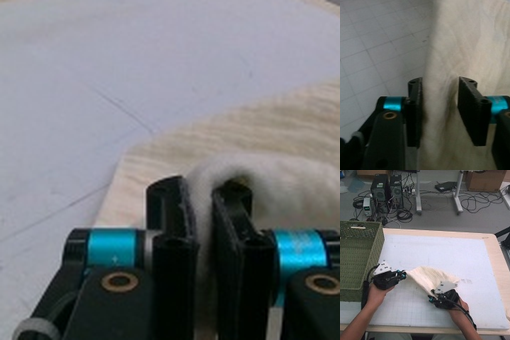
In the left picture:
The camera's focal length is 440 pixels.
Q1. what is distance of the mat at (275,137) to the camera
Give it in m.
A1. Approximately 0.22 m.

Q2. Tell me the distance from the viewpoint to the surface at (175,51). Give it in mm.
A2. Approximately 352 mm.

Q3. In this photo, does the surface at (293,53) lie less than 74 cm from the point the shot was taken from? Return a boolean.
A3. True

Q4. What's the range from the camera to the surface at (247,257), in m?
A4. Approximately 0.08 m.

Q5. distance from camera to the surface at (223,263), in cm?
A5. Approximately 9 cm.

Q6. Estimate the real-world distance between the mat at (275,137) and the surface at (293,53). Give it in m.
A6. Approximately 0.19 m.

